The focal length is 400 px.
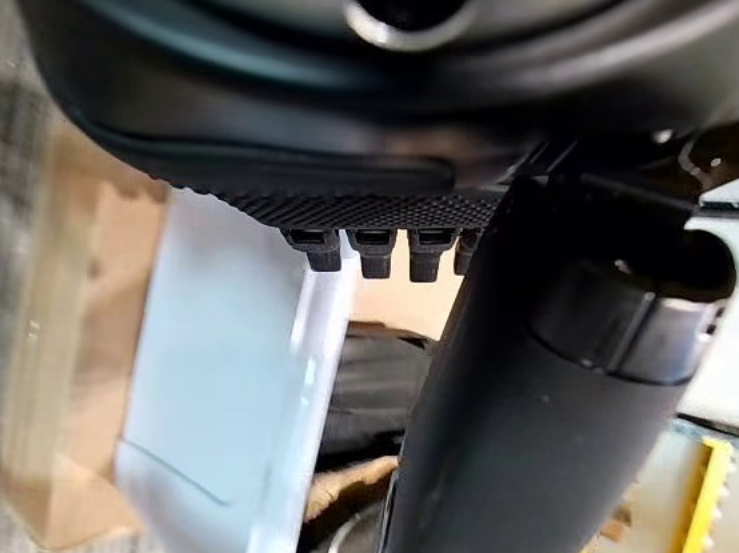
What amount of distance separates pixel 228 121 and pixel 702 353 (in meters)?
0.067

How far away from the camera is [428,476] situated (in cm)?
7.0

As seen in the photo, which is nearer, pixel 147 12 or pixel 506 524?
pixel 147 12

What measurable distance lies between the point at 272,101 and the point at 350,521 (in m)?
0.347

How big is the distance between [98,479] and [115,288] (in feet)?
0.692

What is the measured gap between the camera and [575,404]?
5.3 cm

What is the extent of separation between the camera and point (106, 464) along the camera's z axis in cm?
45.7

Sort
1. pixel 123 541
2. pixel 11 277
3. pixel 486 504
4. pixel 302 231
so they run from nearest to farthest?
pixel 486 504 → pixel 302 231 → pixel 11 277 → pixel 123 541

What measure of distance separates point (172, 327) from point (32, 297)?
20.1 centimetres

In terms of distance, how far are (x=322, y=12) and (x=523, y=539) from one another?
82 mm

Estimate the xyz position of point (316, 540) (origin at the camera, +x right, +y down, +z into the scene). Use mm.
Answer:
(-40, 203, 304)

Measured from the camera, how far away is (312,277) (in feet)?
0.928

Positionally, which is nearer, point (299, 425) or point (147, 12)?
point (147, 12)

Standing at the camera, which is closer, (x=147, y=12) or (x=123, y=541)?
(x=147, y=12)

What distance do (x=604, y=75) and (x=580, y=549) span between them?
0.076m

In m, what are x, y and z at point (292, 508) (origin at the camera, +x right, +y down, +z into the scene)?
(-0.053, 0.161, 0.276)

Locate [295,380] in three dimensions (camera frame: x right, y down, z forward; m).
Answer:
(-0.051, 0.073, 0.282)

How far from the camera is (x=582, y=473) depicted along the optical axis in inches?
2.27

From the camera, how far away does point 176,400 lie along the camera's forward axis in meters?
0.395

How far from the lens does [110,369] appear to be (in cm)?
44.8

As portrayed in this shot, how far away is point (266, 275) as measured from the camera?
1.070 feet

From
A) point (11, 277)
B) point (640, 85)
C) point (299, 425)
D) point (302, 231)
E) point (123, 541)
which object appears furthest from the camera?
point (123, 541)

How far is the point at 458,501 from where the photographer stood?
0.222 ft
